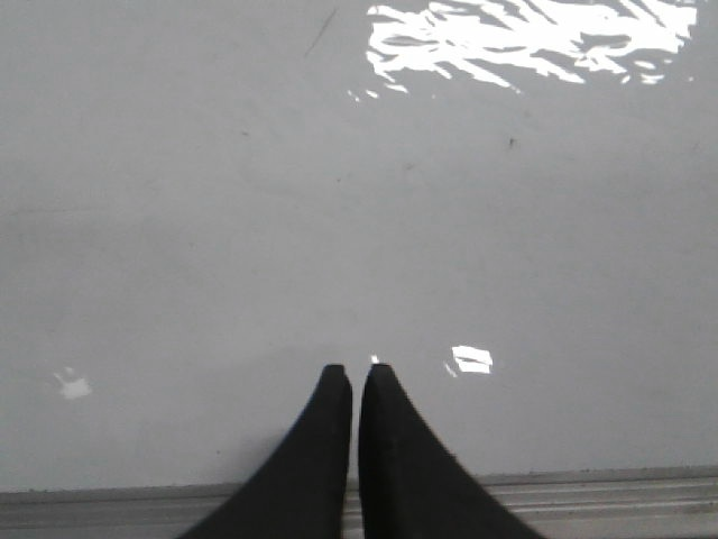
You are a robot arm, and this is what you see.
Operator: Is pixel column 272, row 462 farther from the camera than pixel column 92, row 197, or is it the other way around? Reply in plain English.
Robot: Pixel column 92, row 197 is further away.
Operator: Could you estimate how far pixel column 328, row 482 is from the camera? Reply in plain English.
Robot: 7.2 centimetres or so.
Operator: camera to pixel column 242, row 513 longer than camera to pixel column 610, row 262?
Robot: no
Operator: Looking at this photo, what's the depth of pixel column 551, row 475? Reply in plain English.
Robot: The depth is 15.5 centimetres.
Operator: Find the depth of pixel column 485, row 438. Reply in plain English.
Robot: Estimated at 15.6 centimetres.
